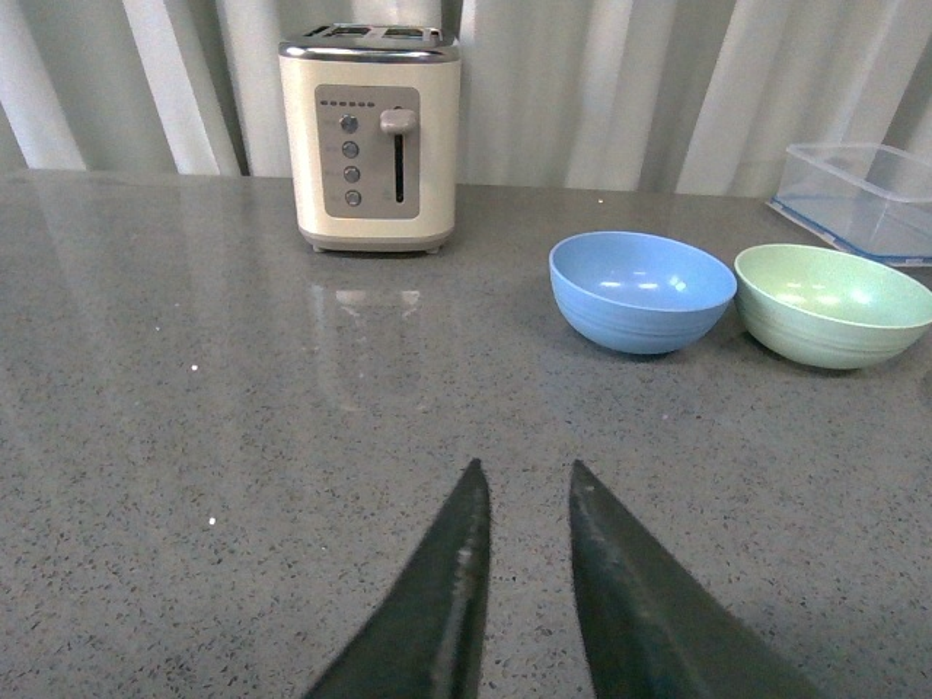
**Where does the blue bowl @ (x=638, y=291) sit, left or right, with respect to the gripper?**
right

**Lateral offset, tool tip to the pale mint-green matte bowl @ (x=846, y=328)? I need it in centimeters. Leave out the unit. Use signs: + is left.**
-23.9

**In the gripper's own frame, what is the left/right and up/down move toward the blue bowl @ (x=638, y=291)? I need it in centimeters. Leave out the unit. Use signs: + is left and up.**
-13.7, -12.6

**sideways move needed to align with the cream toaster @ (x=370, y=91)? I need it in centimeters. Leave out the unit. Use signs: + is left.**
8.5

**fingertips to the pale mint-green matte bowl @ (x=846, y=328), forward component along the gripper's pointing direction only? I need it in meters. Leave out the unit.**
0.256

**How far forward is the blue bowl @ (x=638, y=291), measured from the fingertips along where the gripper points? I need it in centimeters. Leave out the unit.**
37.2

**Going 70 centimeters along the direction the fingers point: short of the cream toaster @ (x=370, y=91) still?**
No

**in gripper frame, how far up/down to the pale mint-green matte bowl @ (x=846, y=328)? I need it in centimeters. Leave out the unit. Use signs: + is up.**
-10.1

